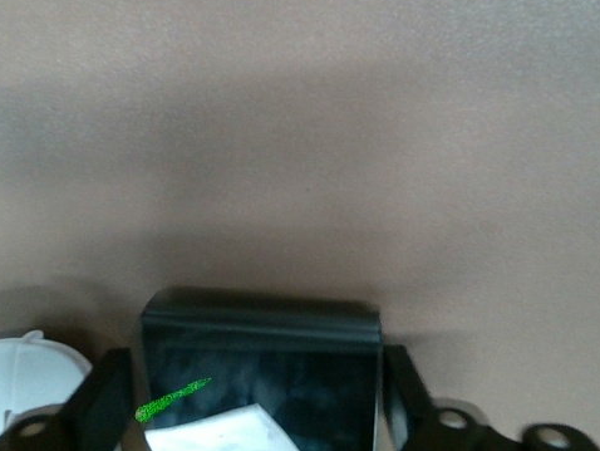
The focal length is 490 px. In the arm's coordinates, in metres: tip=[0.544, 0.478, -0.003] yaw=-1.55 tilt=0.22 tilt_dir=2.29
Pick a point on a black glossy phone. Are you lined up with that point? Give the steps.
Black glossy phone: pixel (262, 339)
Where the gripper would land: (257, 361)
Gap right in the picture ≈ 0.007 m
Gap up in the picture ≈ 0.023 m
Picture right, in the arm's axes = (cos(yaw), sin(yaw)) = (cos(-1.55), sin(-1.55)) = (0.021, -1.000)
Picture up, in the arm's axes = (-sin(yaw), cos(yaw)) = (1.000, 0.021)
Move = gap right * picture right + gap up * picture up = 0.007 * (0.021, -1.000) + 0.023 * (1.000, 0.021) = (0.023, -0.007) m
New position = tip + move = (0.544, 0.478) + (0.023, -0.007) = (0.567, 0.471) m
Length of the move = sqrt(0.023^2 + (-0.007)^2) = 0.024 m
Lined up (within 0.02 m)? 0.024 >= 0.02, so no
